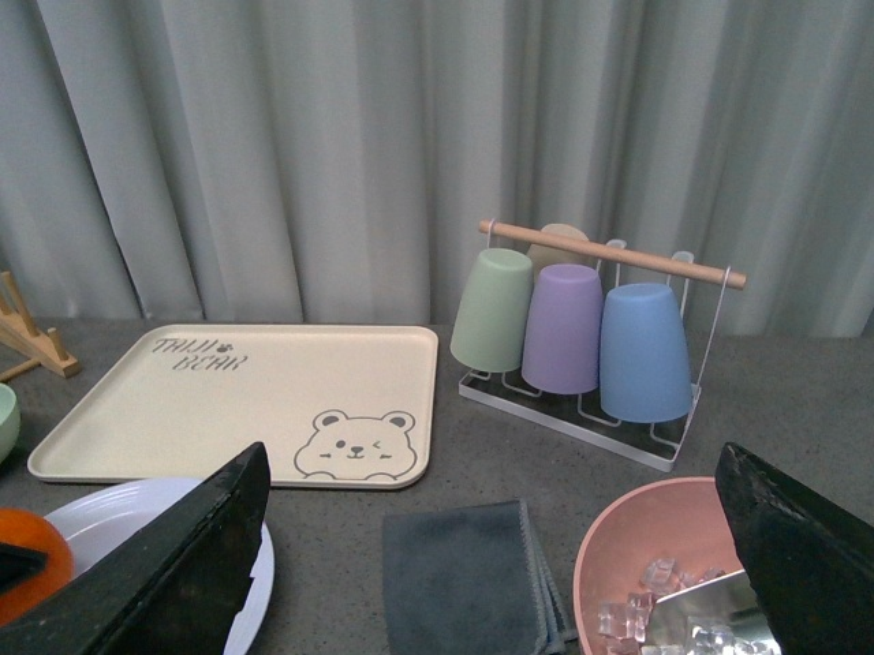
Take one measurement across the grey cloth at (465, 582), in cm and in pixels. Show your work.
Physical span ~ 12.1 cm
Edge pixels: (384, 590), (550, 575)
Span in pixels = sqrt((550 - 384)**2 + (590 - 575)**2) = 167 px
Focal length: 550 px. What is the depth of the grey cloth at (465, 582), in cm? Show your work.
Depth = focal length * physical span / span in pixels = 550 * 12.1 / 167 = 39.9 cm
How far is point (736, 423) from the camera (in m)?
0.555
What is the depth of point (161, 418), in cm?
57.5
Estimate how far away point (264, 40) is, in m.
0.579
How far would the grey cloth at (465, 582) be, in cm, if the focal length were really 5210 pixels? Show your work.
Depth = focal length * physical span / span in pixels = 5210 * 12.1 / 167 = 377.5 cm
